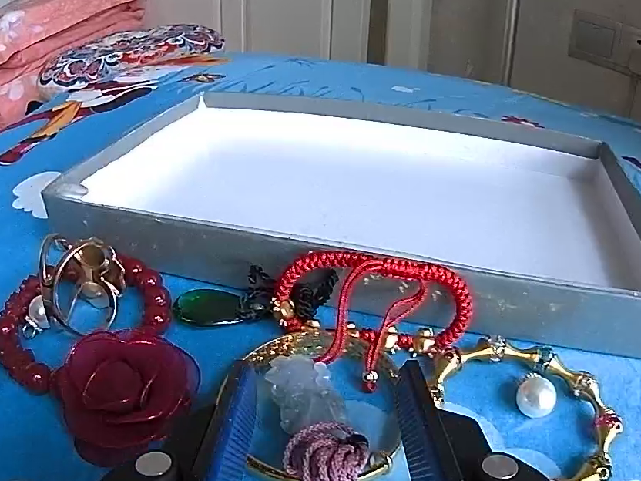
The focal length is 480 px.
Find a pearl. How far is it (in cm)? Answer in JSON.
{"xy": [536, 391], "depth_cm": 14.1}
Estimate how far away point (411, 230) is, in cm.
23.3
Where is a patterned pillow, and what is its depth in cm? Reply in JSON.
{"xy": [99, 61], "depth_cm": 71.4}
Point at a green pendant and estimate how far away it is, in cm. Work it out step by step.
Pixel: (203, 308)
Endpoints: (172, 307), (241, 307)
Apparent span = 241 - 172 = 69 px
True span ≈ 2.7 cm
Distance from the camera = focal length * true span / apparent span = 480 * 2.7 / 69 = 18.8 cm
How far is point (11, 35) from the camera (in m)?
0.842
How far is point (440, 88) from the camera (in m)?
0.467
